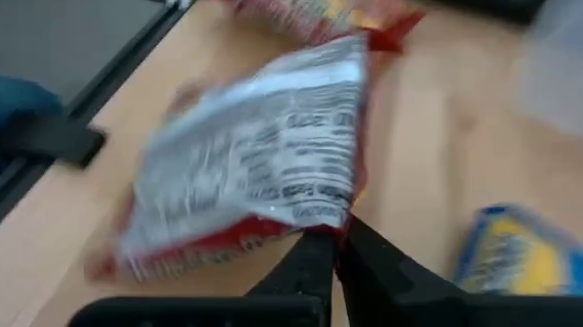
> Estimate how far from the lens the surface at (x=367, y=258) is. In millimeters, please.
Its depth is about 73 millimeters.
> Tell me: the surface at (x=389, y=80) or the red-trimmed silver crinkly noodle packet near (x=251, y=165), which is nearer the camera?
Looks like the red-trimmed silver crinkly noodle packet near (x=251, y=165).
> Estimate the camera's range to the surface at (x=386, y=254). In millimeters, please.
It's about 74 millimeters away.
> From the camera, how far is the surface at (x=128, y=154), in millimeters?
Roughly 195 millimeters from the viewpoint.
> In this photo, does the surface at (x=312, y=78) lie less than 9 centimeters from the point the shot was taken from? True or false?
false
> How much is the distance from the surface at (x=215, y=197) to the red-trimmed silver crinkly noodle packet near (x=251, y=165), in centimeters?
I'd say 1.7 centimeters.
